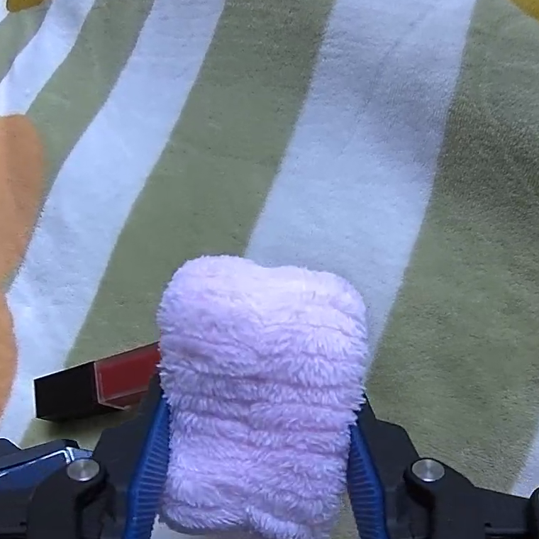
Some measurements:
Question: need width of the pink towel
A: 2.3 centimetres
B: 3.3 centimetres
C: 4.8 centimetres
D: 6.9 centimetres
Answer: C

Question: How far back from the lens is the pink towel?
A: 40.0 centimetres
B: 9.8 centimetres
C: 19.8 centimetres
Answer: B

